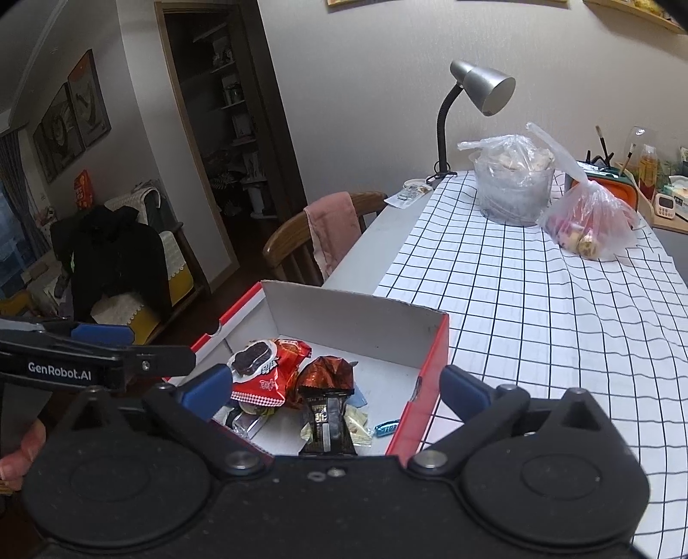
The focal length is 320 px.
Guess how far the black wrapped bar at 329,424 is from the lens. Approximately 28.3 centimeters
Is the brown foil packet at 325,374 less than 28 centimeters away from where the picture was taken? No
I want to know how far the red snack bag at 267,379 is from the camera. Approximately 35.5 centimeters
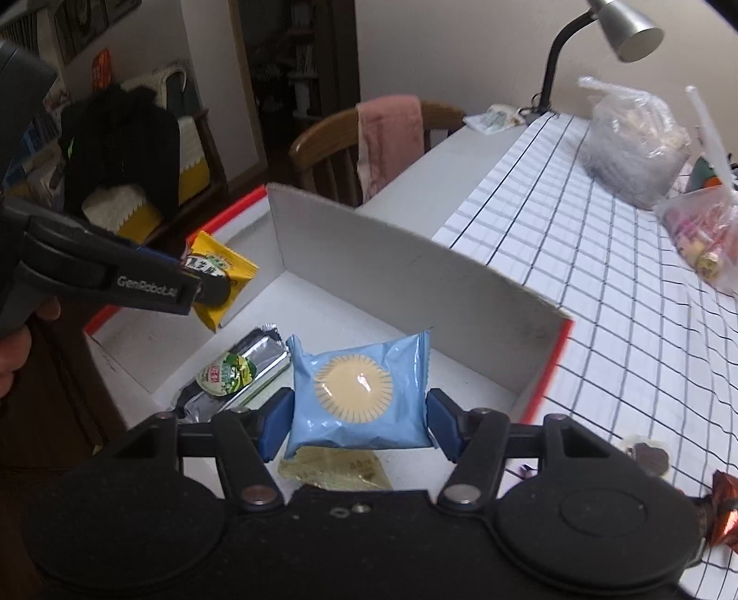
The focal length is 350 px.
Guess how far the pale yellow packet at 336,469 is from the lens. Approximately 18.4 centimeters
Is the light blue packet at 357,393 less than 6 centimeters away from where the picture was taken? No
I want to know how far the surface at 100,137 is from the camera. Approximately 102.3 centimeters
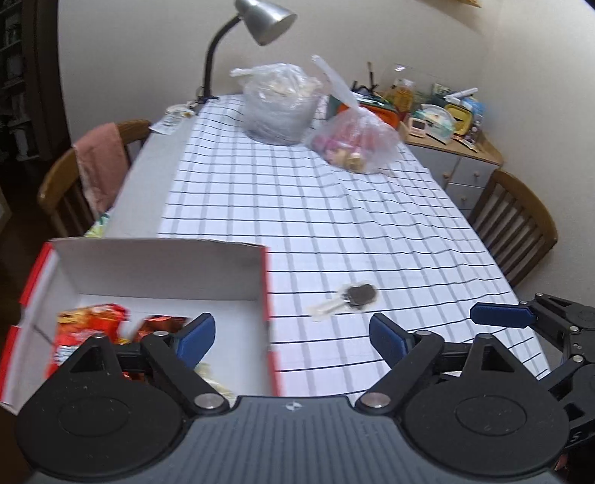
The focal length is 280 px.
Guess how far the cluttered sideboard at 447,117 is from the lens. Approximately 90.2 centimeters
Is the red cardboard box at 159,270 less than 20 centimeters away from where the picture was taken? No
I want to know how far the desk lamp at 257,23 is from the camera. Approximately 57.7 centimeters
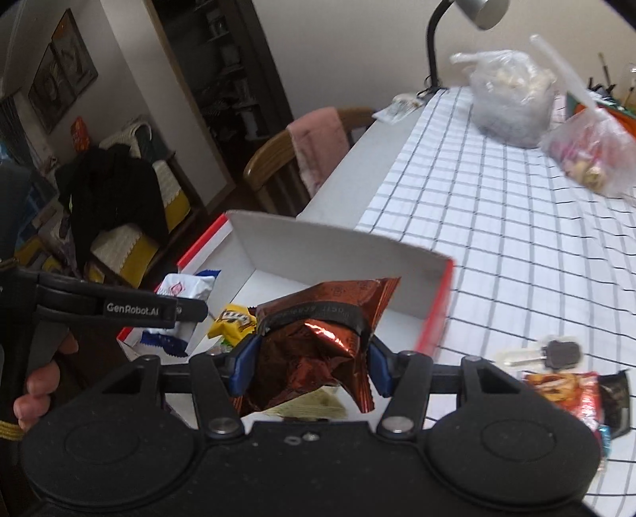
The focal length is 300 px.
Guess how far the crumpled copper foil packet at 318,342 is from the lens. Approximately 11.9 centimeters
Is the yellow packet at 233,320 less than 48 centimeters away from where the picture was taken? Yes
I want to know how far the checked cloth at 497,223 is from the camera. Approximately 36.9 centimeters
